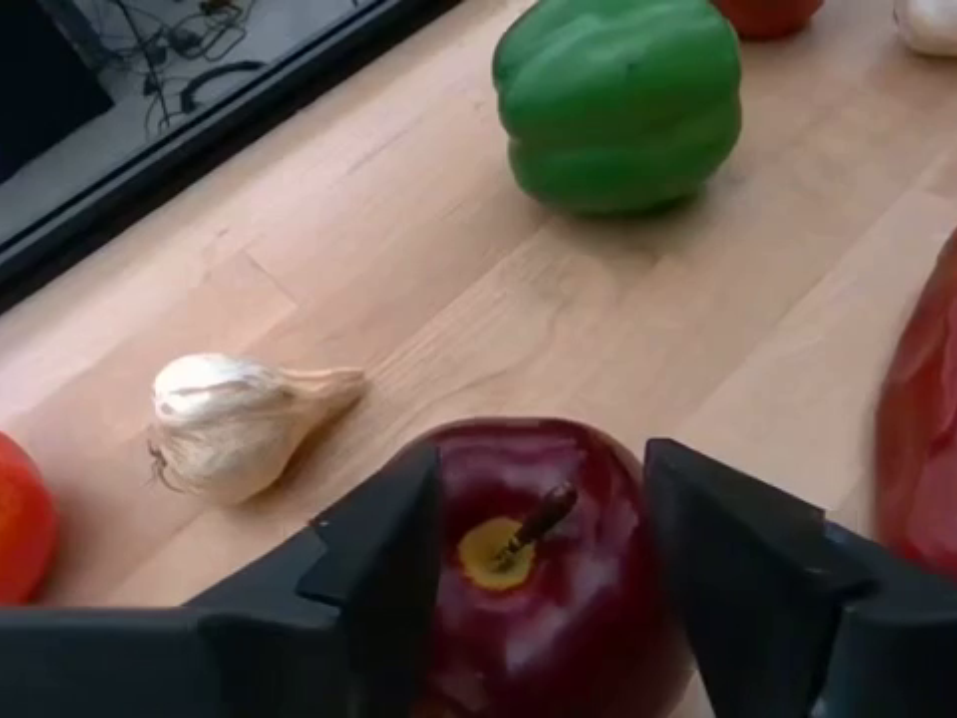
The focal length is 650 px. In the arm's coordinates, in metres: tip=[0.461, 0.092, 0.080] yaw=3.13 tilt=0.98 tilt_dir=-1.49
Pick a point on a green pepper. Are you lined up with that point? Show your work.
Green pepper: at (615, 68)
Going straight down, the gripper lands at: (540, 488)
Error right in the image ≈ 0.031 m
Error up in the image ≈ 0.143 m
Image right, in the arm's axes = (cos(yaw), sin(yaw)) = (cos(3.13), sin(3.13)) = (-1.000, 0.012)
Image up, in the arm's axes = (-sin(yaw), cos(yaw)) = (-0.012, -1.000)
Move = error right × image right + error up × image up = 0.031 × (-1.000, 0.012) + 0.143 × (-0.012, -1.000) = (-0.033, -0.143) m
Goal = tip + move = (0.461, 0.092) + (-0.033, -0.143) = (0.428, -0.051) m
Distance to move = √((-0.033)² + (-0.143)²) = 0.147 m
Lined up (within 0.02 m)? 0.147 ≥ 0.02, so no
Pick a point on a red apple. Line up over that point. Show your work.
Red apple: at (557, 645)
Going straight down, the gripper lands at: (540, 488)
Error right in the image ≈ 0.001 m
Error up in the image ≈ -0.026 m
Image right, in the arm's axes = (cos(yaw), sin(yaw)) = (cos(3.13), sin(3.13)) = (-1.000, 0.012)
Image up, in the arm's axes = (-sin(yaw), cos(yaw)) = (-0.012, -1.000)
Move = error right × image right + error up × image up = 0.001 × (-1.000, 0.012) + (-0.026) × (-0.012, -1.000) = (-0.001, 0.026) m
Goal = tip + move = (0.461, 0.092) + (-0.001, 0.026) = (0.460, 0.118) m
Distance to move = √((-0.001)² + 0.026²) = 0.026 m
Already lined up (within 0.02 m)? 0.026 ≥ 0.02, so no
